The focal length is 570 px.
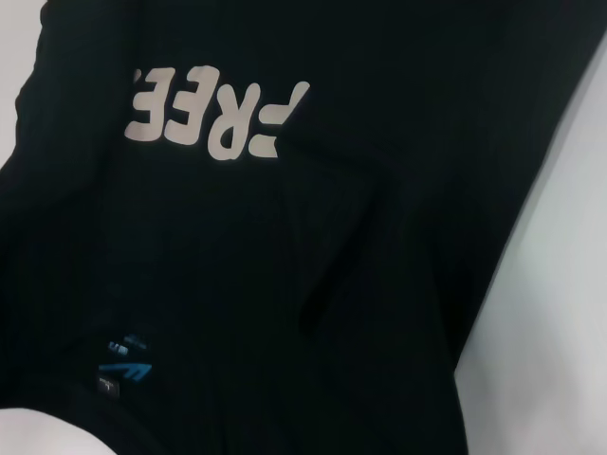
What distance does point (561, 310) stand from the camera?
0.234 m

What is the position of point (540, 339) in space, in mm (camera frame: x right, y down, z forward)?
(94, 45, 236)

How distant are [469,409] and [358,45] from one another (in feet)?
0.656

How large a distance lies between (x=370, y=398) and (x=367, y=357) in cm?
1.8

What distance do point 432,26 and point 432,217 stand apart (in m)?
0.104

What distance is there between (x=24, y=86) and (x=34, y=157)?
73mm

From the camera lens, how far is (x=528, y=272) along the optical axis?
24.5 centimetres

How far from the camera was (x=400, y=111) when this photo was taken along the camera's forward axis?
0.975 ft

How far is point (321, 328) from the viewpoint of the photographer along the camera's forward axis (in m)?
0.286

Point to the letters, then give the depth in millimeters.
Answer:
(200, 109), 377 millimeters

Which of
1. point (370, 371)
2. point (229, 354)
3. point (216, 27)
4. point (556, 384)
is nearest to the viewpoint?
point (556, 384)

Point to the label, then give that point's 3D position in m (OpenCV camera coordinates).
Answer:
[124,364], at (-0.112, 0.082, 0.352)

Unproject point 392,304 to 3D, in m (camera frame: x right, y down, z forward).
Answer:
(0.039, 0.036, 0.270)

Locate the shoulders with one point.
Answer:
(332,257)

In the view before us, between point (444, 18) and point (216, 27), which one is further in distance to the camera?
point (216, 27)

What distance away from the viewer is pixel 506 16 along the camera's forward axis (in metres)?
0.280

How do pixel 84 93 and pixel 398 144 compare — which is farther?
pixel 84 93

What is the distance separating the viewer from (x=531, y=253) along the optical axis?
24.6 cm

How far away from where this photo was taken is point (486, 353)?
0.808ft

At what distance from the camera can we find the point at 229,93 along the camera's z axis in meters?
0.367
